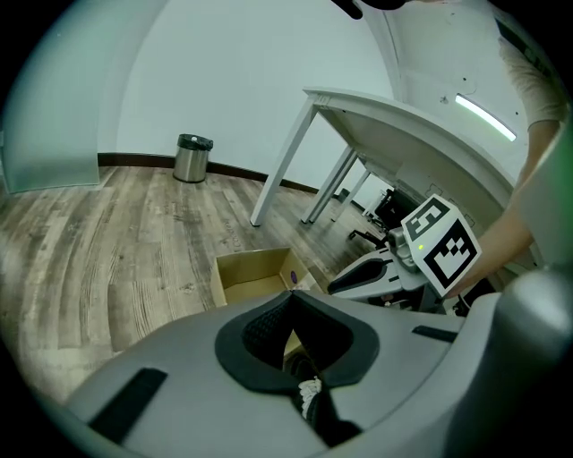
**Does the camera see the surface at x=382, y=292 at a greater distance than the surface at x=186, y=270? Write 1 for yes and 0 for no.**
0

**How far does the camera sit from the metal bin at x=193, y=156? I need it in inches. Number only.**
27.5

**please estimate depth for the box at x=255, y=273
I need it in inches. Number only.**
18.6

